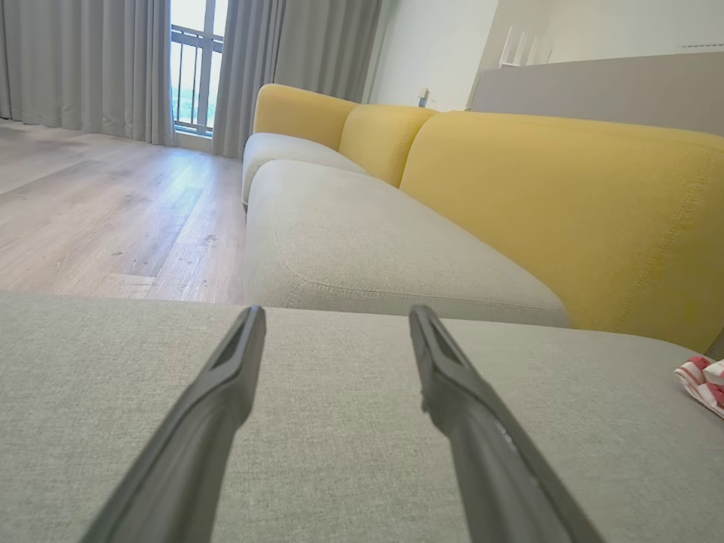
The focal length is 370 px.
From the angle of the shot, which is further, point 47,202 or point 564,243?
point 47,202

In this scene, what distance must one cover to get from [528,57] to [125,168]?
2.24 meters

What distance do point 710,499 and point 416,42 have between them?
2.71m

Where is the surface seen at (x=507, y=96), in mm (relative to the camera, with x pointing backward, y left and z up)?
(-1535, -580, 700)

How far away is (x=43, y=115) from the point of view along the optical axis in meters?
2.75

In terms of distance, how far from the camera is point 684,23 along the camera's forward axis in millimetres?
1178

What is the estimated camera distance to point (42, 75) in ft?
8.74

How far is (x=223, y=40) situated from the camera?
299.6cm

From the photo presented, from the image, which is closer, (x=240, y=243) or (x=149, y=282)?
(x=149, y=282)

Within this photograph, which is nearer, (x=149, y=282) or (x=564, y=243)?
(x=564, y=243)

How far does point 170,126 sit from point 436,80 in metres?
2.29

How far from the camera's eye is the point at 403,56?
2.62 metres

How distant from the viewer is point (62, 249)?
3.533 ft

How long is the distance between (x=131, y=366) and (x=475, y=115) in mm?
1337

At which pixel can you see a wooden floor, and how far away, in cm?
(41, 204), 134.6 cm

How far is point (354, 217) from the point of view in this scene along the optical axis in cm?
77.3

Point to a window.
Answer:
(194,60)

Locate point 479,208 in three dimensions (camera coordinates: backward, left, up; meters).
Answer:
(-1.082, -0.330, 0.178)

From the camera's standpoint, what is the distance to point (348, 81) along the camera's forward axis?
11.066 feet
